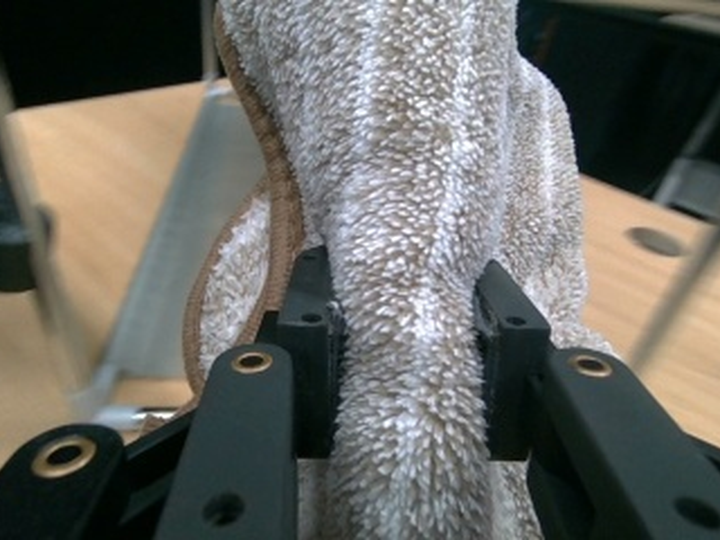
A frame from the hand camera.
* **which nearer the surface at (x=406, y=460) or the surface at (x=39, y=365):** the surface at (x=406, y=460)
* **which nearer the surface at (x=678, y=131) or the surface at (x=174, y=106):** the surface at (x=174, y=106)
